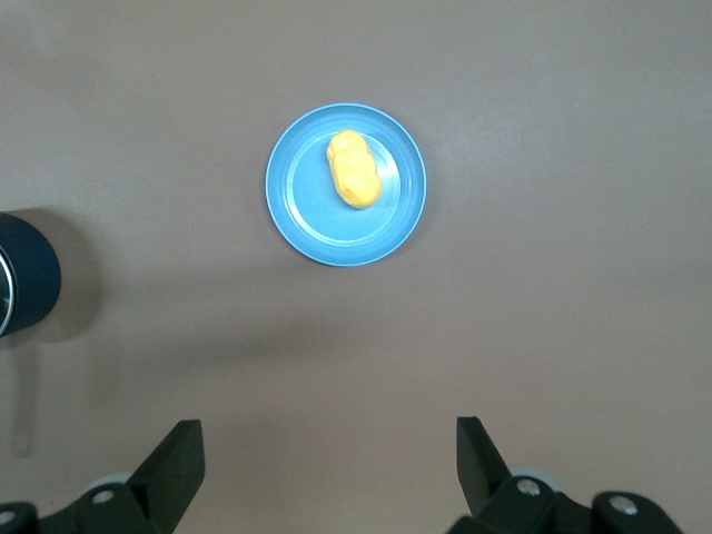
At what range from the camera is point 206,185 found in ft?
1.81

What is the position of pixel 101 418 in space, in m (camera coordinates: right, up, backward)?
(-0.355, -0.208, -0.590)

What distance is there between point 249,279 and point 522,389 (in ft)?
1.30

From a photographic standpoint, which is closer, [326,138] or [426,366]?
[326,138]

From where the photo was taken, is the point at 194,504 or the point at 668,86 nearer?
the point at 668,86

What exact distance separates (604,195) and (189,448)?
573 mm

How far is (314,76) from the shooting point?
530 mm

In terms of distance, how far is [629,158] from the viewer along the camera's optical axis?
54.1 centimetres

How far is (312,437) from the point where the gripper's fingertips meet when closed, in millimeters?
468

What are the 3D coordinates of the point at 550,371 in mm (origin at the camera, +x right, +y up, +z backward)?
(260, -139, -583)

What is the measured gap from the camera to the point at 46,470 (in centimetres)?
59.8

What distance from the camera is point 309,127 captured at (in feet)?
1.74

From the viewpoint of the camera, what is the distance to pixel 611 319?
1.877ft

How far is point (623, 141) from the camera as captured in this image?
0.54m

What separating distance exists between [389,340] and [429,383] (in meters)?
0.08

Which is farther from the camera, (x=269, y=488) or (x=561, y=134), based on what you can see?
(x=269, y=488)

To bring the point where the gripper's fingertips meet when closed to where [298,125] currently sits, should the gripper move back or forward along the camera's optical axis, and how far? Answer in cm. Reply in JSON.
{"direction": "forward", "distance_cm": 35.9}

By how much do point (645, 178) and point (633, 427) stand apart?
0.34 m

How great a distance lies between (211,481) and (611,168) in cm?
68.2

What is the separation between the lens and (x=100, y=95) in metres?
0.53

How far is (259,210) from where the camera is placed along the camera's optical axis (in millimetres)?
555

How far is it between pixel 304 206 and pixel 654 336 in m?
0.50

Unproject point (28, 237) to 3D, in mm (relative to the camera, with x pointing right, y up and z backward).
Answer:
(-404, 38, -521)

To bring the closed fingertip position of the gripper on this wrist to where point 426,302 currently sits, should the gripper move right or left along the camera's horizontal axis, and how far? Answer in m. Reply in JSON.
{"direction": "right", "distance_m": 0.100}

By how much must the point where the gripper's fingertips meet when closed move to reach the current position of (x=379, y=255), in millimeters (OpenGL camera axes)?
(38, 77, -382)
